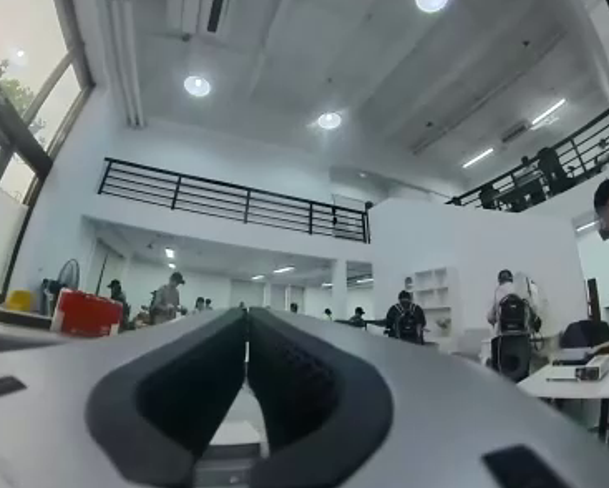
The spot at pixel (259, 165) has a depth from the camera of 576 centimetres.
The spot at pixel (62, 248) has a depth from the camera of 312 centimetres.
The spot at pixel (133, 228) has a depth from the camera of 416 centimetres.
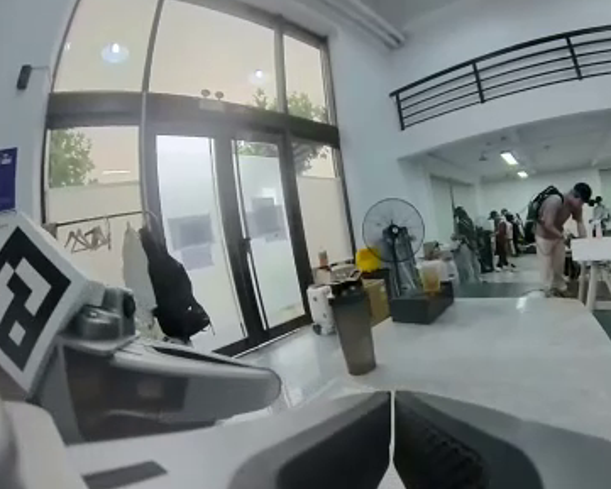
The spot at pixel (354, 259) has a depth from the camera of 409 centimetres.
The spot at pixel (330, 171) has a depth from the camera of 403 centimetres.
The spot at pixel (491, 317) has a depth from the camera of 61 centimetres.
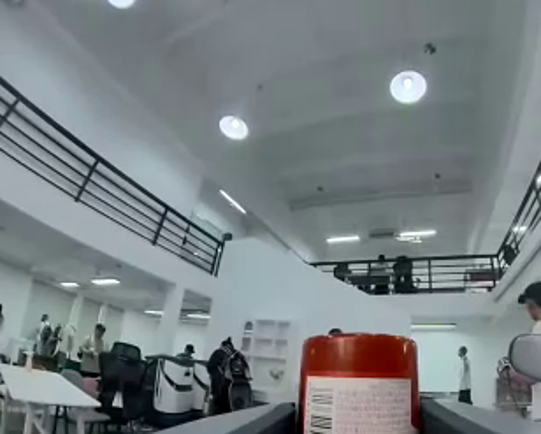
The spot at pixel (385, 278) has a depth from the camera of 580 centimetres.
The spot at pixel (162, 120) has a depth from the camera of 563 centimetres.
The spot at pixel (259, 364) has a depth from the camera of 420 centimetres.
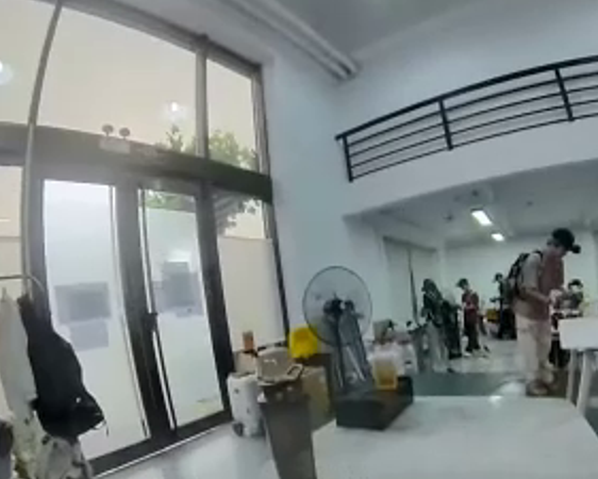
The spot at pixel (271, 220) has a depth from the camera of 431 centimetres.
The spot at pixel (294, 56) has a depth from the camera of 500 centimetres.
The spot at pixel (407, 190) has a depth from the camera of 438 centimetres.
